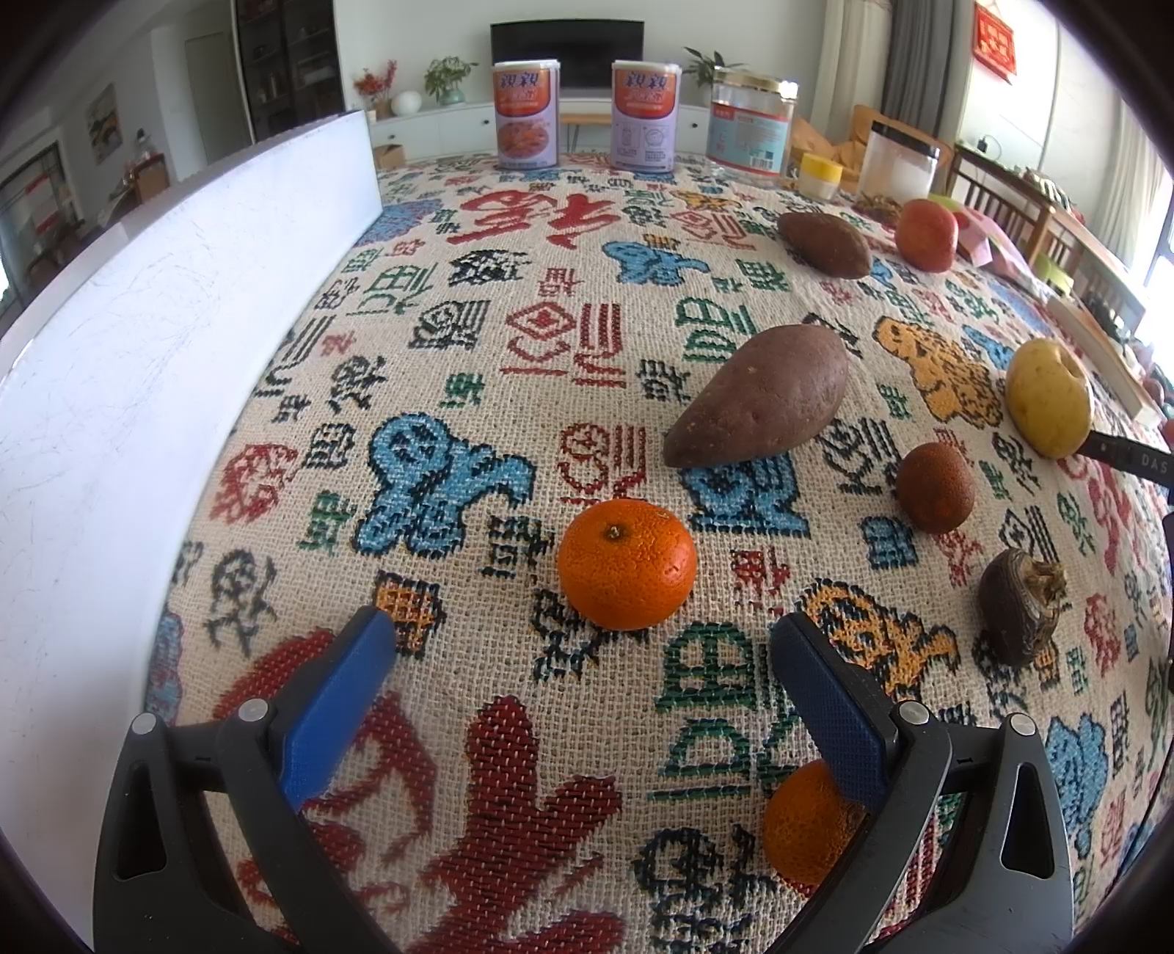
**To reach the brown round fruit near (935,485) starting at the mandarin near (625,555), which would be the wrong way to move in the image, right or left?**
Left

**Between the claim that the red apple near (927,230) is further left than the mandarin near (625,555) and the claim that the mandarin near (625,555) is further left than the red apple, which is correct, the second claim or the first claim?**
The second claim

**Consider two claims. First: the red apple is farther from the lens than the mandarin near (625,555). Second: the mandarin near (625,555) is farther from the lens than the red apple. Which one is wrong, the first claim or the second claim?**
The second claim

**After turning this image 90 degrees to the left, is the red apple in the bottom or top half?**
Top

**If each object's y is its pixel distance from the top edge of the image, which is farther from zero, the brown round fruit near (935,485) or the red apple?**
The brown round fruit

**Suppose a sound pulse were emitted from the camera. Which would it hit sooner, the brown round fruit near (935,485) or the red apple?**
The brown round fruit

